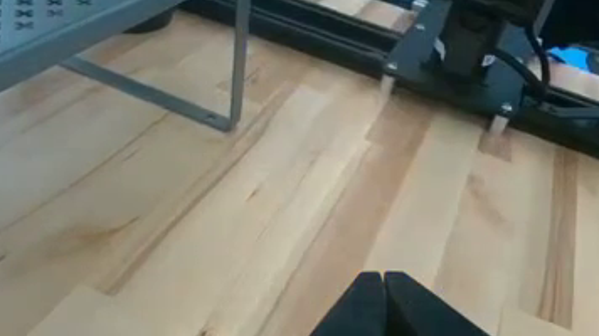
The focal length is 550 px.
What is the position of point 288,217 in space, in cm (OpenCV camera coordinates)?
(-0.7, 3.3, 35.7)

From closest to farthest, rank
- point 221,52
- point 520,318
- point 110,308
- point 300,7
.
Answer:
point 110,308 → point 520,318 → point 221,52 → point 300,7

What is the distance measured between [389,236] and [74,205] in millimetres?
197

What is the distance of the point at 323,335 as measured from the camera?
74mm

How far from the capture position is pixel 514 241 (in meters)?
0.369

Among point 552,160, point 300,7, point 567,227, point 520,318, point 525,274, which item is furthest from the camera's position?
point 300,7

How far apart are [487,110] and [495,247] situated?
0.153 m

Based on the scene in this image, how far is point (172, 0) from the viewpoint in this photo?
0.927ft

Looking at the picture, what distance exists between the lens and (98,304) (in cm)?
28.7

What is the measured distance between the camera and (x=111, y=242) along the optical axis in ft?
1.052

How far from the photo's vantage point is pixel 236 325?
288 millimetres

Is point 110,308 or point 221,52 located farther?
point 221,52

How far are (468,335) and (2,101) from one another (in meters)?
0.414

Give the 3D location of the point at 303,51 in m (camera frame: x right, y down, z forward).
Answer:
(0.005, -0.113, 0.539)

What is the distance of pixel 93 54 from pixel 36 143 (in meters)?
0.126

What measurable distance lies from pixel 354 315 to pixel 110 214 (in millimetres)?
283

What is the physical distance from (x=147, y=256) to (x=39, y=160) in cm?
11.0

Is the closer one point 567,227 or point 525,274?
point 525,274

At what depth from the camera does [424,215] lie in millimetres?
376

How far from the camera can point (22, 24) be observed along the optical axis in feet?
0.734

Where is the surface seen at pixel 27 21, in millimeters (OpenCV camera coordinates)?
(-107, -58, 226)

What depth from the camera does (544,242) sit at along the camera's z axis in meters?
0.372

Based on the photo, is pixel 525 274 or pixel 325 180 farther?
pixel 325 180
